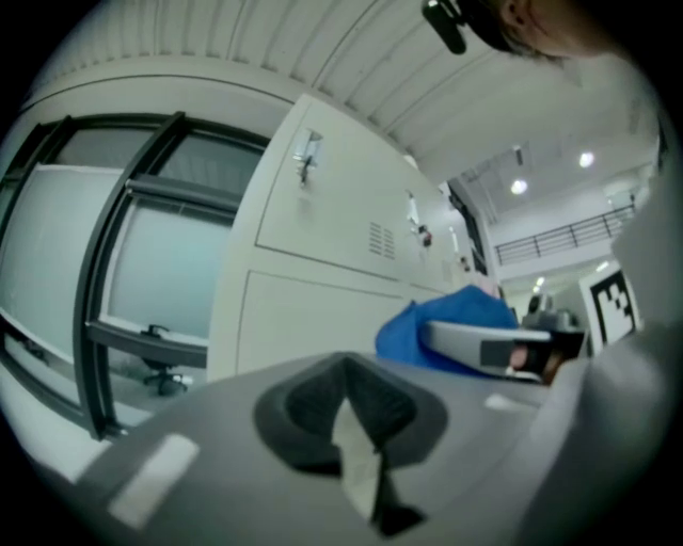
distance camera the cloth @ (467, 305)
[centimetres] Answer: Roughly 11.5 centimetres from the viewpoint.
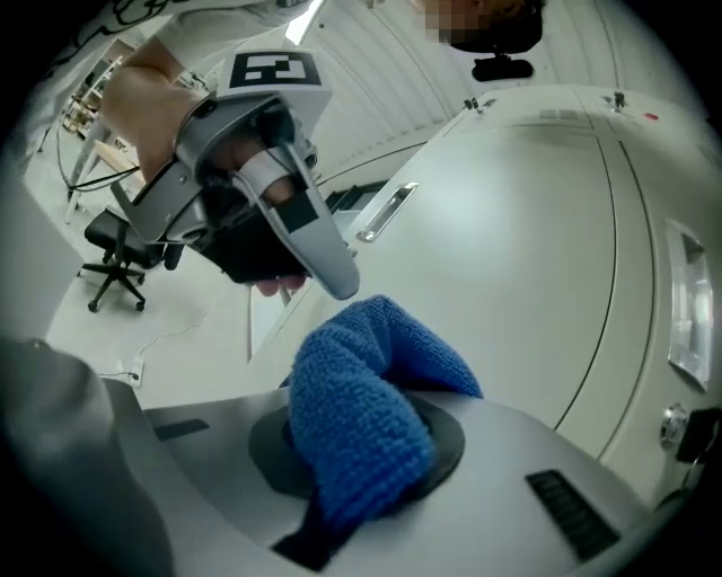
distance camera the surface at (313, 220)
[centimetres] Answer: Roughly 8.3 centimetres from the viewpoint.
